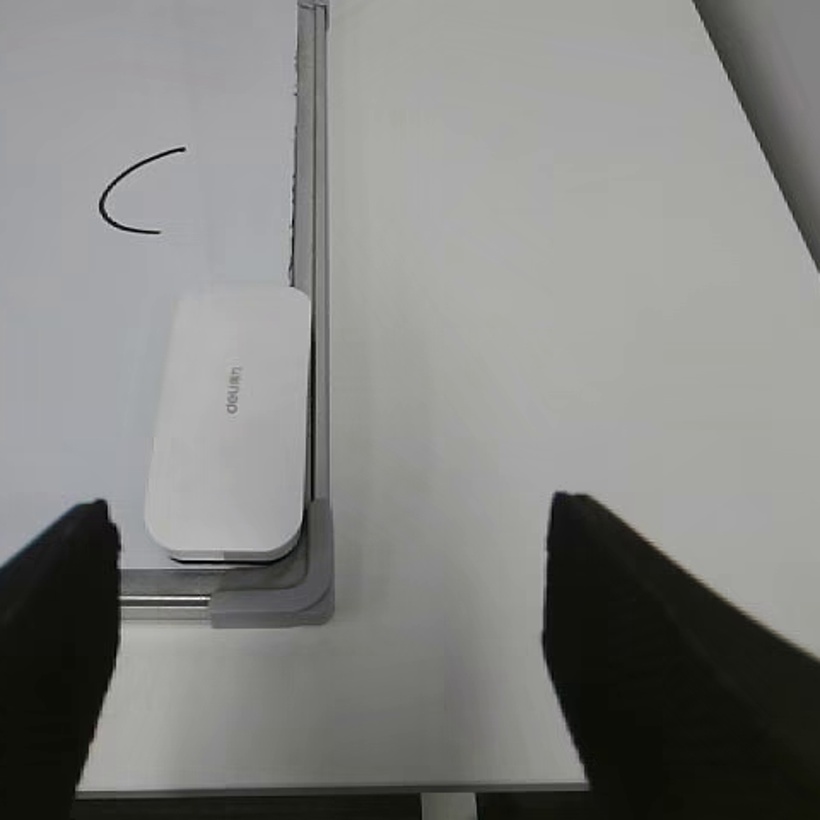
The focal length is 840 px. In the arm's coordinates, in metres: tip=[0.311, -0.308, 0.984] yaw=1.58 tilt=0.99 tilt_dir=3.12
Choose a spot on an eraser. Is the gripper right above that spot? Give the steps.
Eraser: pixel (229, 419)
Going straight down, the gripper lands at: (290, 772)
Error right in the picture ~ -0.028 m
Error up in the picture ~ 0.128 m
Picture right, in the arm's axes = (cos(yaw), sin(yaw)) = (cos(1.58), sin(1.58)) = (-0.009, 1.000)
Picture up, in the arm's axes = (-sin(yaw), cos(yaw)) = (-1.000, -0.009)
Move = error right * picture right + error up * picture up = -0.028 * (-0.009, 1.000) + 0.128 * (-1.000, -0.009) = (-0.128, -0.029) m
New position = tip + move = (0.311, -0.308) + (-0.128, -0.029) = (0.183, -0.337) m
Distance to move = sqrt((-0.128)**2 + (-0.029)**2) = 0.131 m
Lined up (within 0.02 m)? 0.131 >= 0.02, so no
